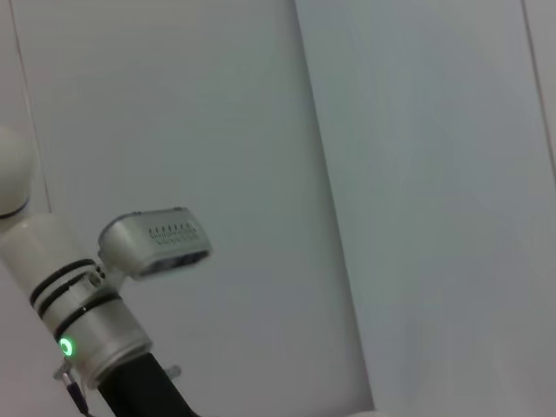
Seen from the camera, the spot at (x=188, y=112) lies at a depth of 88.4 cm.
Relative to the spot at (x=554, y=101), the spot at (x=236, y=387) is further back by 33.8 cm.
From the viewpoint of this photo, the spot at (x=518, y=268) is 65.6 cm away.
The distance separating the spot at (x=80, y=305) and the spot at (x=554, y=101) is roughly 41.7 cm.
